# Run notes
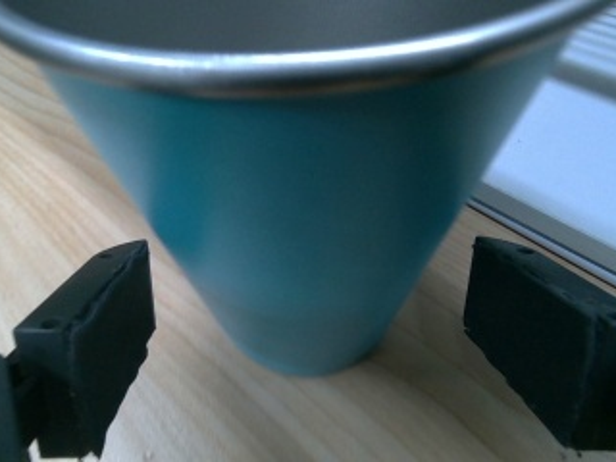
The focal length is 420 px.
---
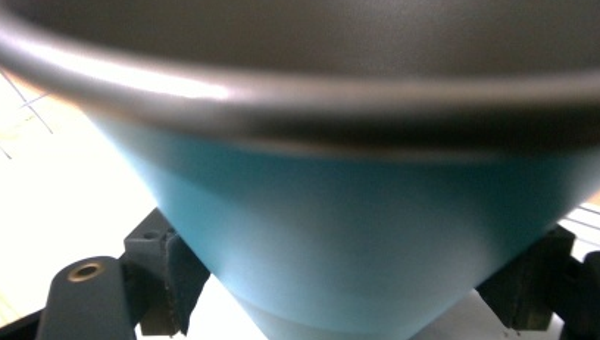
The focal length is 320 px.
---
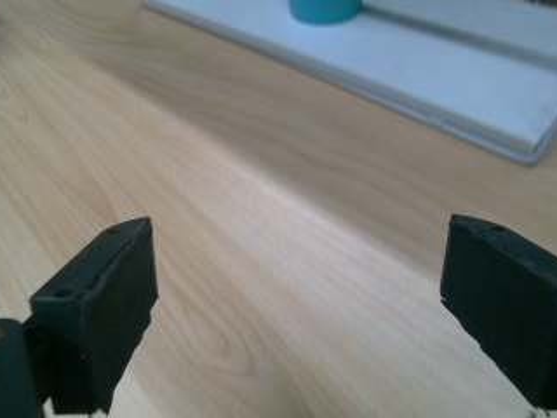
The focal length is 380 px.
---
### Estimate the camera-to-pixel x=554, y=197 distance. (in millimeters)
about 204 mm

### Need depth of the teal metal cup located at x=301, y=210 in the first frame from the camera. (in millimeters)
about 59 mm

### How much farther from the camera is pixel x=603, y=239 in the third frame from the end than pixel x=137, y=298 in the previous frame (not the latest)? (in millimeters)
75 mm

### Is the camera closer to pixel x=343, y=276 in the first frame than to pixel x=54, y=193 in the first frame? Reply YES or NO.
YES

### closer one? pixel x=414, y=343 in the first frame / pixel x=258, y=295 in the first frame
pixel x=258, y=295 in the first frame

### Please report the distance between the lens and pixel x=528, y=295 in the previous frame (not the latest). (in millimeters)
about 69 mm

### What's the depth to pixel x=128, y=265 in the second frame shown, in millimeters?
about 66 mm

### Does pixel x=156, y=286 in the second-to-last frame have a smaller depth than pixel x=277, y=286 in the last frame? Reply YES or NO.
YES

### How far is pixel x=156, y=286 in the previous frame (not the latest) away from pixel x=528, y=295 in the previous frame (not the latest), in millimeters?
about 80 mm

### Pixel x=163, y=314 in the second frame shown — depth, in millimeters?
about 69 mm

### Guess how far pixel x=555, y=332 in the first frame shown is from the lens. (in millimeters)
about 75 mm

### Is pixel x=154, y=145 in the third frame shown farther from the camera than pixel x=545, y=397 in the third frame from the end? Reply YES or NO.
YES

